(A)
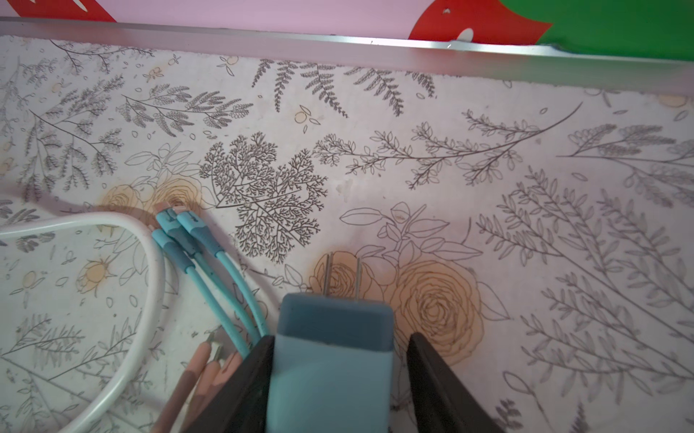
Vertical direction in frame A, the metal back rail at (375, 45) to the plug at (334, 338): down.
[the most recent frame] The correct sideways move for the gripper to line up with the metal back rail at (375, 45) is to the right.
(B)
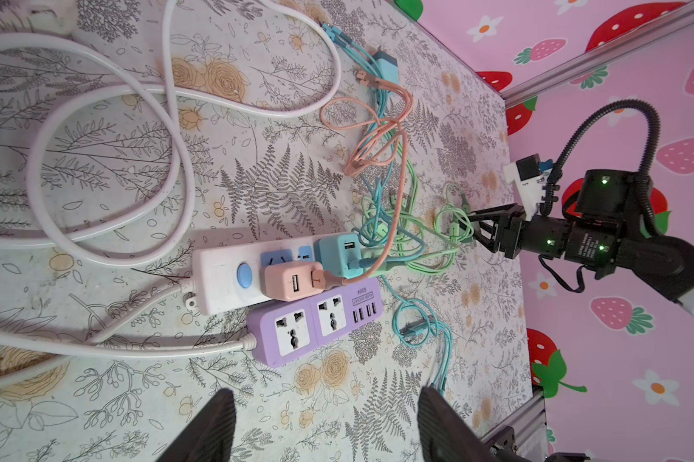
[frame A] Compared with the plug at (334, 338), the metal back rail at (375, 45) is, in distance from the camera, farther.
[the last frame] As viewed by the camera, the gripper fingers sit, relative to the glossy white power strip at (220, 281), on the right.
